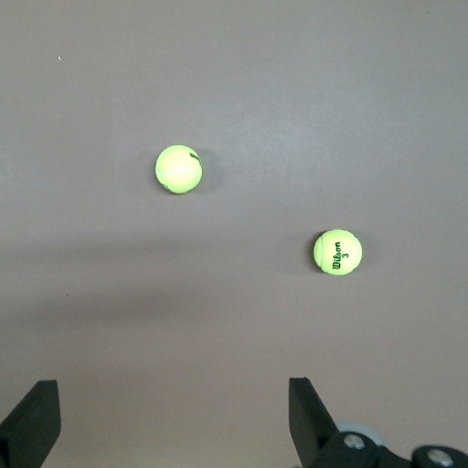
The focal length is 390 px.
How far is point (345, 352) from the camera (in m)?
0.641
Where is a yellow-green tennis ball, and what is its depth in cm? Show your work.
Pixel: (179, 166)
Edges: (179, 145), (179, 193)
Apparent span = 193 - 145 = 48 px
True span ≈ 6.6 cm
Distance from the camera = focal length · true span / apparent span = 390 · 6.6 / 48 = 53.6 cm
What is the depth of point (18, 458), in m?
0.117
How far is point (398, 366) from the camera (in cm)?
64.3
